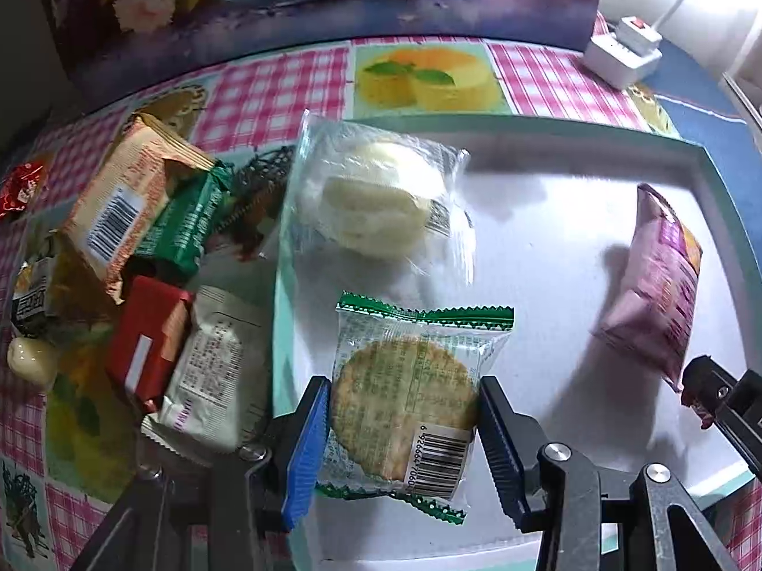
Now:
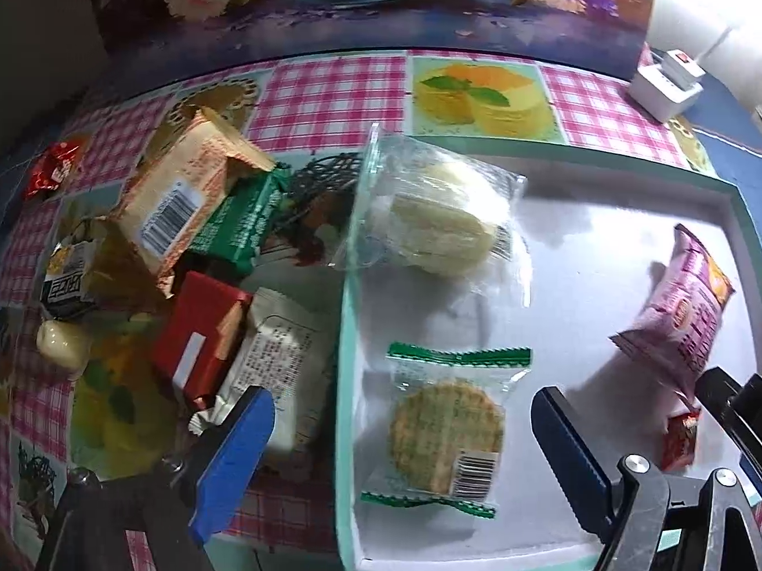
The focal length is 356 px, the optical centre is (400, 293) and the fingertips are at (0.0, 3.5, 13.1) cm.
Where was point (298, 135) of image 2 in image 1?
[241, 133]
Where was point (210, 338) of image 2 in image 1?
[156, 340]
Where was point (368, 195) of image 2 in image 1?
[299, 182]
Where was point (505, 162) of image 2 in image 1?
[447, 138]
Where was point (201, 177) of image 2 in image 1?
[140, 182]
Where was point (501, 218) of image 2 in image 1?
[435, 192]
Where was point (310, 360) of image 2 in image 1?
[251, 355]
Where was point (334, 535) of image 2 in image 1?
[284, 535]
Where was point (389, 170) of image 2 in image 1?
[321, 155]
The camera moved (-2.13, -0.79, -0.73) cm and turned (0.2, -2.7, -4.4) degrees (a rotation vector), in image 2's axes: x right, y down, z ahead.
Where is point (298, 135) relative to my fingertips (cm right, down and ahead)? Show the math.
Same point in image 1: (241, 133)
Lens distortion: too large to triangulate
Estimated depth ~ 23.6 cm
Right of the camera ~ -7.5 cm
Down from the camera ~ -11.7 cm
From the fingertips = (right, down, depth) - fingertips = (-7.5, -11.7, 23.6) - (0.0, 3.5, 13.1) = (-7.5, -15.2, 10.5) cm
Is that point where the fingertips would close? no
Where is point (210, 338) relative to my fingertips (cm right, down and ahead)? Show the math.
Same point in image 1: (156, 340)
Lens distortion: too large to triangulate
Estimated depth ~ 16.1 cm
Right of the camera ~ -9.6 cm
Down from the camera ~ 2.3 cm
From the fingertips = (right, down, depth) - fingertips = (-9.6, 2.3, 16.1) - (0.0, 3.5, 13.1) = (-9.6, -1.2, 3.0) cm
Is that point where the fingertips would close? no
